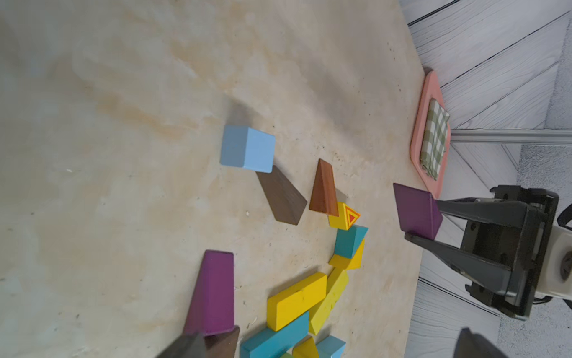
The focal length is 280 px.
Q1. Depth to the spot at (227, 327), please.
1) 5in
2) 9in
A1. 2

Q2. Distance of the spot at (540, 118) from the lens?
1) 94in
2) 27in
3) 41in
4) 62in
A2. 2

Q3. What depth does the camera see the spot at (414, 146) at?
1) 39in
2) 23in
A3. 2

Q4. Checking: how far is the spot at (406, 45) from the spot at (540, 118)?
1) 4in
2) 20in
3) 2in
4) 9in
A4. 2

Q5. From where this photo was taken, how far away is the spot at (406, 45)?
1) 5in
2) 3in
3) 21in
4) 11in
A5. 3

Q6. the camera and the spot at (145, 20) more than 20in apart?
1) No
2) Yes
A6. 1

